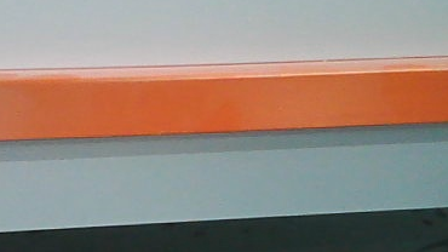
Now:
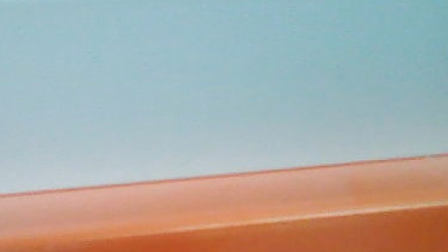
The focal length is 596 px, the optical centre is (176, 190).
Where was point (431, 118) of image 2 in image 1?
[334, 30]
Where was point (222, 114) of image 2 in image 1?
[222, 22]
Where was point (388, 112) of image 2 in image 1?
[310, 26]
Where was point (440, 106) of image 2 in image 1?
[339, 24]
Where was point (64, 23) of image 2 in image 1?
out of view
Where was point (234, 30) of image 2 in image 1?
out of view
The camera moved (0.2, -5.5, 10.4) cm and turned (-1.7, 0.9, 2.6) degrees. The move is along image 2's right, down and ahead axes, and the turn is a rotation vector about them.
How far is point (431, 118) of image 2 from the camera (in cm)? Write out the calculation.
Match in image 1: (334, 30)
Lens distortion: small
With the camera's turn undone = (334, 30) rotated by (1.7, -0.9, -2.6) degrees = (317, 5)
Shift in x = 317 - 431 = -114 px
Pixels from centre = 317 - 176 = 141 px
Depth = (focal length * move right - pixels from centre * move ahead) / shift = (596 * 0.2 - 141 * 10.4) / (-114) = (119.2 - 1466.4) / (-114) = -1347.2 / (-114) = 11.8 cm
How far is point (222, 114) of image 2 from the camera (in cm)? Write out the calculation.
Match in image 1: (222, 22)
Lens distortion: small
With the camera's turn undone = (222, 22) rotated by (1.7, -0.9, -2.6) degrees = (205, 1)
Shift in y = 1 - 114 = -113 px
Pixels from centre = 1 - 190 = -189 px
Depth = (focal length * move down - pixels from centre * move ahead) / shift = (596 * (-5.5) - (-189) * 10.4) / (-113) = (-3278 - (-1965.6)) / (-113) = -1312.4 / (-113) = 11.6 cm
